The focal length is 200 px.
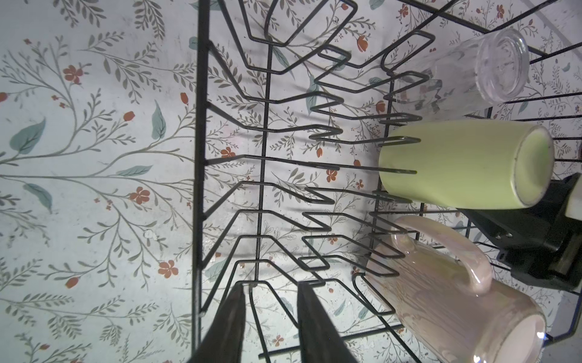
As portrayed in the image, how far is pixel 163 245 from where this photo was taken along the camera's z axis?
20.6cm

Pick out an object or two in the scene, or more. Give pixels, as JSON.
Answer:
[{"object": "rack", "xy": [199, 158]}]

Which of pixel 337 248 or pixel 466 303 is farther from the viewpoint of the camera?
pixel 337 248

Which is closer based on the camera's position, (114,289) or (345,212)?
(114,289)

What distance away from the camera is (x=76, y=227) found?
0.599 feet

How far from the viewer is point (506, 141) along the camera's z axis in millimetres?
151

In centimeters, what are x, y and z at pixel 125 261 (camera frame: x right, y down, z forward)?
(-14.3, 7.4, 19.8)

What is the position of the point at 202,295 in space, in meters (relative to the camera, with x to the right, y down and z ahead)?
(-0.079, 0.120, 0.226)

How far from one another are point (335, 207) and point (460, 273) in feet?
0.42

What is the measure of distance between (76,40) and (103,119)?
6.0 cm

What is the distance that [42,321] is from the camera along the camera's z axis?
18.4cm

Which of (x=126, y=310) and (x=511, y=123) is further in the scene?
(x=126, y=310)

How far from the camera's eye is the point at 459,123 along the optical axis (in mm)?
181

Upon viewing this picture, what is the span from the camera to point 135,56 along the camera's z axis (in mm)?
180

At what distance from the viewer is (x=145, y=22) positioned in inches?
7.05

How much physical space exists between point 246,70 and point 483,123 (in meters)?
0.21

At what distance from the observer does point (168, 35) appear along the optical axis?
185 millimetres

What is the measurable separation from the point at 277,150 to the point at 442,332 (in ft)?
0.70
